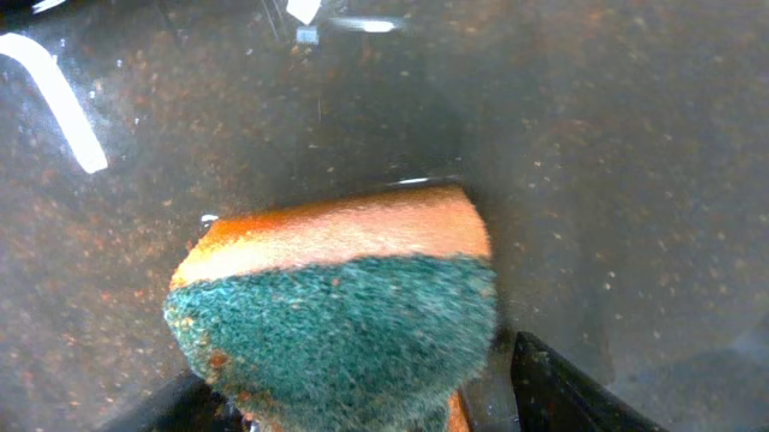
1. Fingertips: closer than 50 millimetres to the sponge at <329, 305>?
Yep
